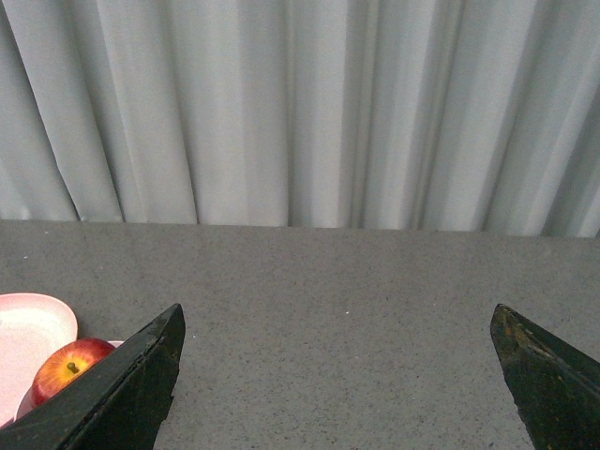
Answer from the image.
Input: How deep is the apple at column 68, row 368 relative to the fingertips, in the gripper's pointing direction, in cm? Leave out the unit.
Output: 12.9
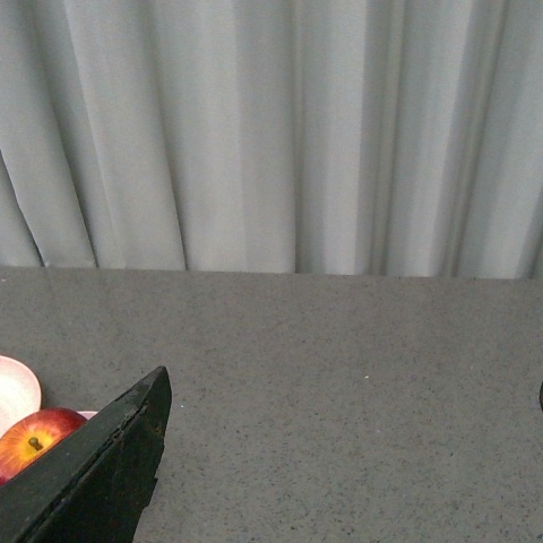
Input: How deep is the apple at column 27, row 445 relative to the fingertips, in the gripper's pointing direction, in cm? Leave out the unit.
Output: 12.7
